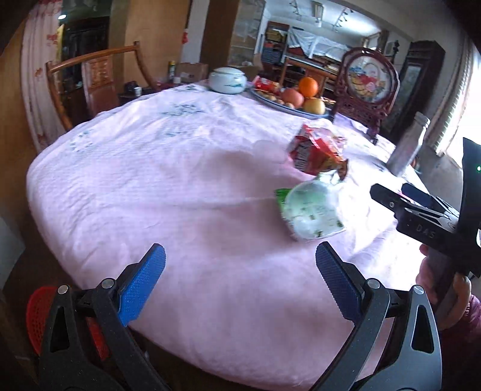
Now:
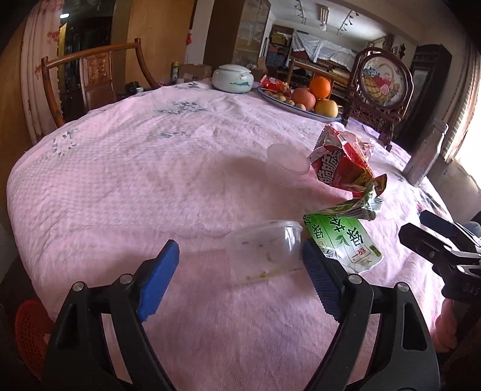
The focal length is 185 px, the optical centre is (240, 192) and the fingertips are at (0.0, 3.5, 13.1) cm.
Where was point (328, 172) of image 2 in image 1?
[302, 161]
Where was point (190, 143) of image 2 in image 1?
[191, 141]
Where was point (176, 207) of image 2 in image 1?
[182, 189]
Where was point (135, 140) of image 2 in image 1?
[144, 139]
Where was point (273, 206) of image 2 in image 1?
[257, 188]
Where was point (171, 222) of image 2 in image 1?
[179, 199]
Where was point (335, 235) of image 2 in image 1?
[301, 206]
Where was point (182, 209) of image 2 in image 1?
[187, 191]
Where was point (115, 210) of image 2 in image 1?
[136, 193]
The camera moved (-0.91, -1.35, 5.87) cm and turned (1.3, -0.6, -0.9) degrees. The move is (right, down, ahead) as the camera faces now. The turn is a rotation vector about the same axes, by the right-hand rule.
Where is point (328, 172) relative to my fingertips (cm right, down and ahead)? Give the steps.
In image 1: (302, 161)
Lens distortion: too large to triangulate
Estimated depth: about 19.4 cm
Right of the camera: about 10.0 cm
Down from the camera: about -2.2 cm
Offset = (right, down, depth) - fingertips = (10.0, -2.2, 19.4) - (0.0, 3.5, 13.1) = (10.0, -5.7, 6.3) cm
Between the fingers? no
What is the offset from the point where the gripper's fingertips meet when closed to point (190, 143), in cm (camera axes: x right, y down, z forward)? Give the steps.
In image 1: (191, 141)
Lens distortion: small
With the camera's turn undone = (191, 141) rotated by (-1.3, 0.6, 0.9) degrees = (194, 145)
Disparity in x = 194 - 190 = 4 px, too small to triangulate
Estimated depth: about 25.0 cm
Right of the camera: about -7.1 cm
Down from the camera: about -6.9 cm
Offset = (right, down, depth) - fingertips = (-7.1, -6.9, 25.0) - (0.0, 3.5, 13.1) = (-7.1, -10.4, 11.9) cm
Between the fingers? no
